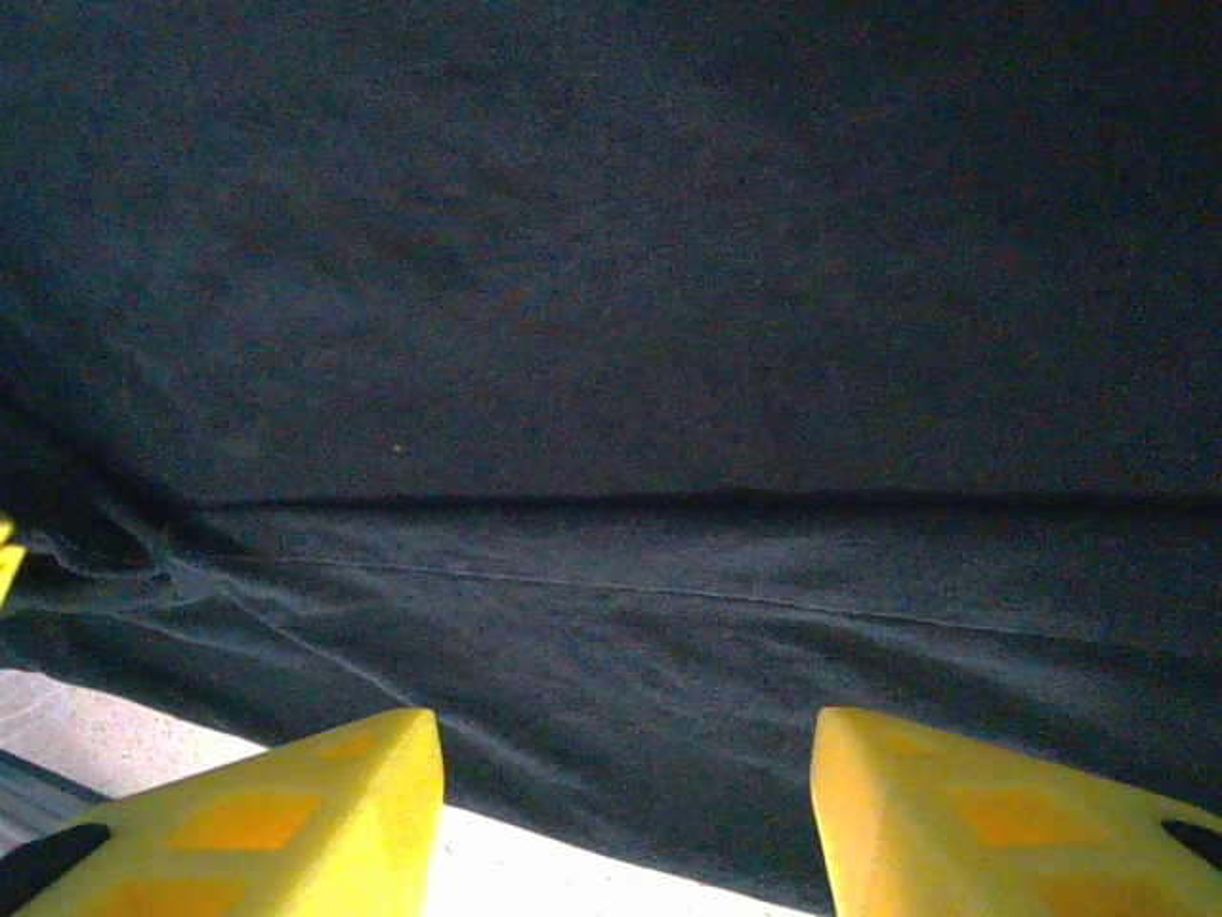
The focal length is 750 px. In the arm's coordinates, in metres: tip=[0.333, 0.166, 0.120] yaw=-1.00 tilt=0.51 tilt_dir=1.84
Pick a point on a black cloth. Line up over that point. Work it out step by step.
Black cloth: pixel (354, 268)
Going straight down, the gripper lands at: (828, 485)
Error right in the image: about -0.148 m
Error up in the image: about 0.050 m
Image right, in the arm's axes = (cos(yaw), sin(yaw)) = (cos(-1.00), sin(-1.00)) = (0.540, -0.841)
Image up, in the arm's axes = (-sin(yaw), cos(yaw)) = (0.841, 0.540)
Move = error right * image right + error up * image up = -0.148 * (0.540, -0.841) + 0.050 * (0.841, 0.540) = (-0.038, 0.151) m
New position = tip + move = (0.333, 0.166) + (-0.038, 0.151) = (0.295, 0.317) m
Distance to move = sqrt((-0.038)^2 + 0.151^2) = 0.156 m
Lined up already (within 0.02 m)? 0.156 >= 0.02, so no
